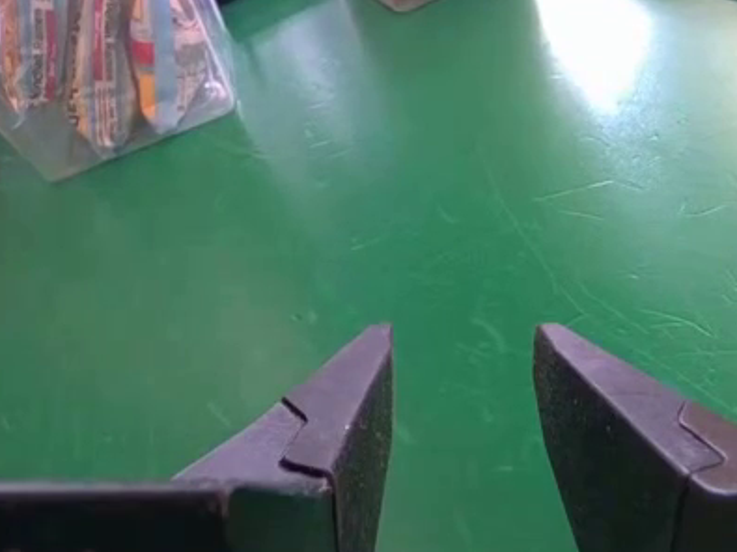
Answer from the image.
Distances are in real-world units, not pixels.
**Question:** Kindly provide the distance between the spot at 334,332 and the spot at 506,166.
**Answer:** Approximately 118 mm

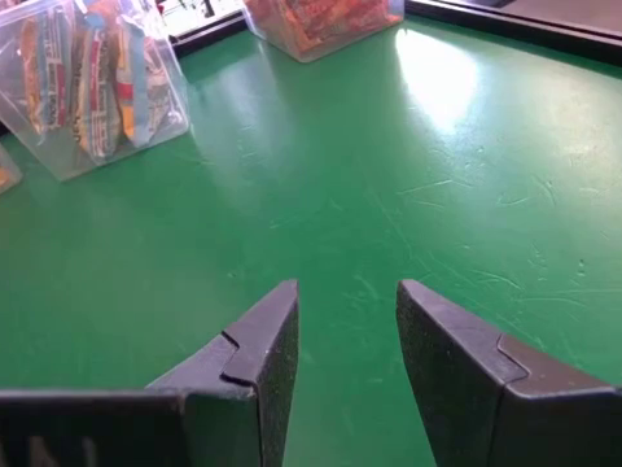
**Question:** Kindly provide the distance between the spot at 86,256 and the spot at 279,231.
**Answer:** Approximately 156 mm

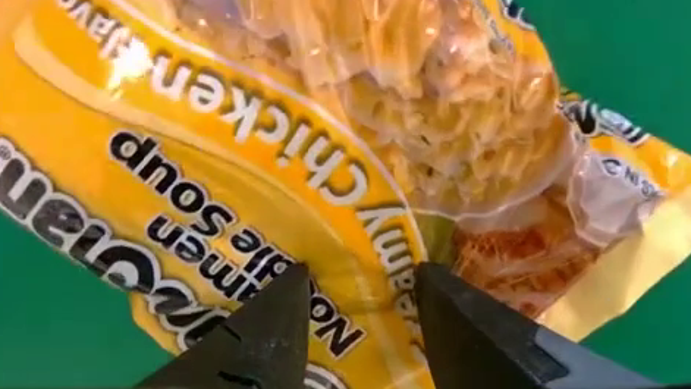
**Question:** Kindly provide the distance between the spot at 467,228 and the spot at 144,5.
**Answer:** Approximately 77 mm

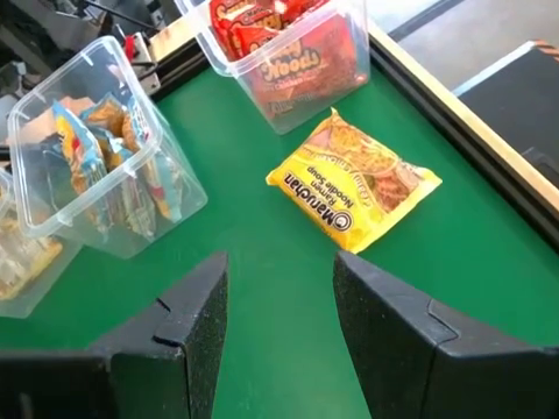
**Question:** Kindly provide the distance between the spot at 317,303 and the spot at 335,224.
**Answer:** Approximately 85 mm

